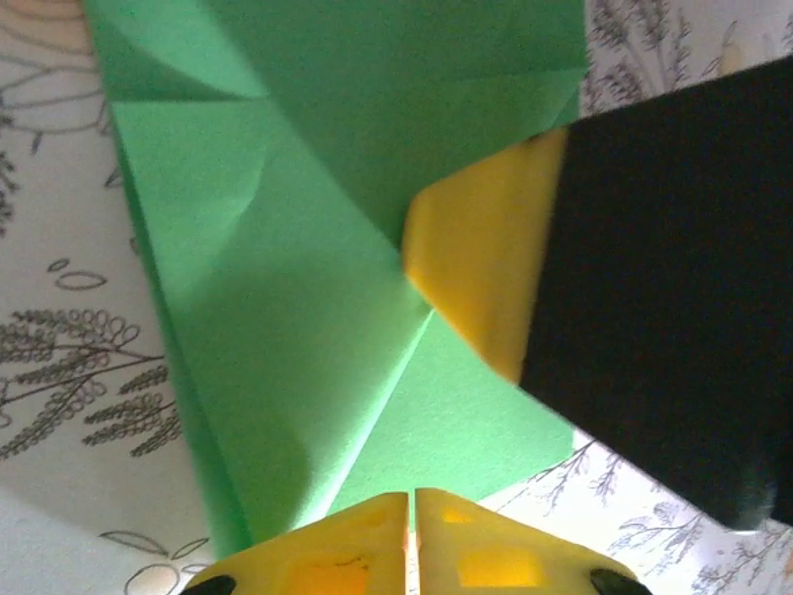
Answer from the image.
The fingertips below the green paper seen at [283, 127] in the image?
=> yes
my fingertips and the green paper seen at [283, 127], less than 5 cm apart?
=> no
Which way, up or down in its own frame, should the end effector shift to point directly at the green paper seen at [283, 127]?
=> up
